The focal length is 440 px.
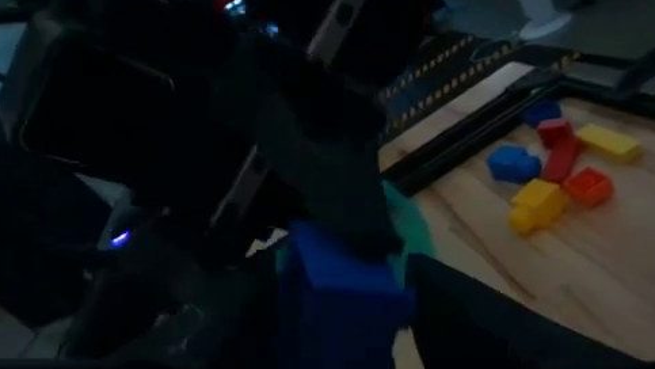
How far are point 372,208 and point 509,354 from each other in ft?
0.17

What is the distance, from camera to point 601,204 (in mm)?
459

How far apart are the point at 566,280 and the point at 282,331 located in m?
0.40

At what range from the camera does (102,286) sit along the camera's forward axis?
0.535ft

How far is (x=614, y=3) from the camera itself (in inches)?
100.72

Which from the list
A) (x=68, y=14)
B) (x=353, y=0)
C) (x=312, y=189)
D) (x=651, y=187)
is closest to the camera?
(x=312, y=189)

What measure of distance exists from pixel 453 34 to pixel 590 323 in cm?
355.8

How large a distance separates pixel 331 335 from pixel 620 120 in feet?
1.90

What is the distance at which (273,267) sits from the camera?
10.0cm

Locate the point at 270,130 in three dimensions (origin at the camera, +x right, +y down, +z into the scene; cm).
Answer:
(-1.7, -1.5, 12.6)

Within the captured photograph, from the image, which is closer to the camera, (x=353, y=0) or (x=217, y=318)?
(x=217, y=318)

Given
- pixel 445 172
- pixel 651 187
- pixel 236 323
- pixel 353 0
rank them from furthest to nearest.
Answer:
1. pixel 445 172
2. pixel 651 187
3. pixel 353 0
4. pixel 236 323

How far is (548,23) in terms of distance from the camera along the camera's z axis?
9.082 ft

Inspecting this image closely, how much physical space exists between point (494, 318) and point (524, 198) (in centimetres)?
44.7

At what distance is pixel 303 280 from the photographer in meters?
0.09

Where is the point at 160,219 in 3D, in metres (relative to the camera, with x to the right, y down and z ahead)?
(-0.064, 0.013, 0.164)

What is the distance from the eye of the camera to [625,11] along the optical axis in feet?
7.97

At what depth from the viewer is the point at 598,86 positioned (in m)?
0.58

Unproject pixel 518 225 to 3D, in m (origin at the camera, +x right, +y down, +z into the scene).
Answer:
(0.201, 0.044, 0.474)

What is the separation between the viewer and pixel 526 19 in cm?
288.1

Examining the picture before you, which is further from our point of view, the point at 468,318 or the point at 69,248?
the point at 69,248

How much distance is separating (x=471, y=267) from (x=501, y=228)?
6.0 cm
